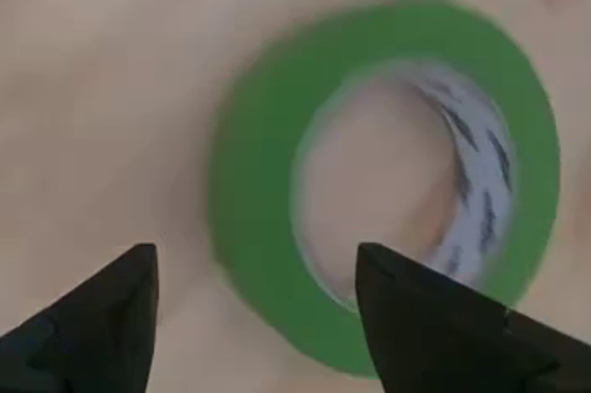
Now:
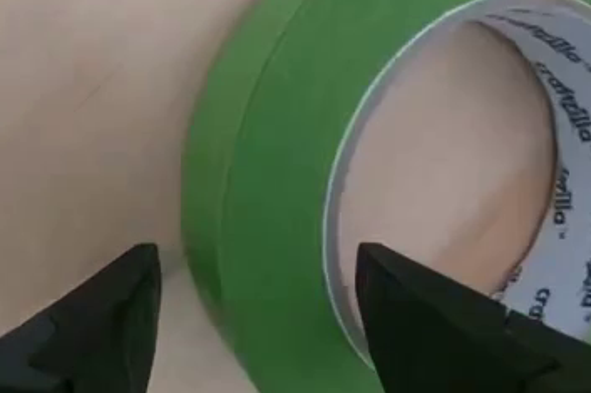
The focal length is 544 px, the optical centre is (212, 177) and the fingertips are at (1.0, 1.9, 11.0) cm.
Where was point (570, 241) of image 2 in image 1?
[470, 211]
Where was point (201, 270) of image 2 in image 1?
[218, 250]
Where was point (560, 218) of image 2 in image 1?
[464, 197]
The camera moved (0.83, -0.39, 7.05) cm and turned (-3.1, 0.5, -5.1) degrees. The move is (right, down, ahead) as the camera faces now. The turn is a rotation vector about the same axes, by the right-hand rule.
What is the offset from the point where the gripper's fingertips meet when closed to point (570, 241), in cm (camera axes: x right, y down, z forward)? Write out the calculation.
Same point in image 1: (470, 211)
Lens distortion: small
Corrected for the turn = (470, 211) rotated by (3.1, -0.5, 5.1) degrees = (461, 204)
Parallax in x = 461 - 570 = -109 px
Pixels from centre = 461 - 212 = 249 px
Depth = (focal length * move right - pixels from centre * move ahead) / parallax = (544 * 0.83 - 249 * 7.05) / (-109) = (451.52 - 1755.45) / (-109) = -1303.93 / (-109) = 12.0 cm
Right of the camera = (x - centre x) * depth / focal length = (570 - 212) * 12.0 / 544 = 7.9 cm
Down from the camera = (y - centre y) * depth / focal length = (241 - 177) * 12.0 / 544 = 1.4 cm
From the fingertips = (right, down, depth) - fingertips = (7.9, 1.4, 12.0) - (1.0, 1.9, 11.0) = (6.9, -0.5, 1.0) cm
Between the fingers? no
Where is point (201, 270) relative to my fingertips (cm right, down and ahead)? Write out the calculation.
Same point in image 1: (218, 250)
Lens distortion: small
Corrected for the turn = (218, 250) rotated by (3.1, -0.5, 5.1) degrees = (208, 220)
Parallax in y = 220 - 270 = -50 px
Pixels from centre = 220 - 177 = 43 px
Depth = (focal length * move down - pixels from centre * move ahead) / parallax = (544 * (-0.39) - 43 * 7.05) / (-50) = (-212.16 - 303.15) / (-50) = -515.31 / (-50) = 10.3 cm
Right of the camera = (x - centre x) * depth / focal length = (201 - 212) * 10.3 / 544 = -0.2 cm
Down from the camera = (y - centre y) * depth / focal length = (270 - 177) * 10.3 / 544 = 1.8 cm
From the fingertips = (right, down, depth) - fingertips = (-0.2, 1.8, 10.3) - (1.0, 1.9, 11.0) = (-1.2, -0.1, -0.7) cm
Between the fingers? yes
